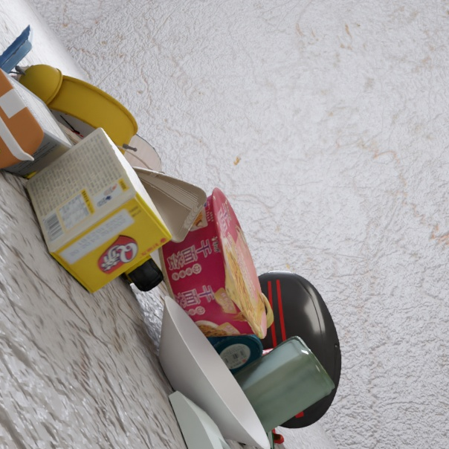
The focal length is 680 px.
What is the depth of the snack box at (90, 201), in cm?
56.3
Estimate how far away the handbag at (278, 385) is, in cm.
78.6
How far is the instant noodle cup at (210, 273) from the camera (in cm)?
77.7
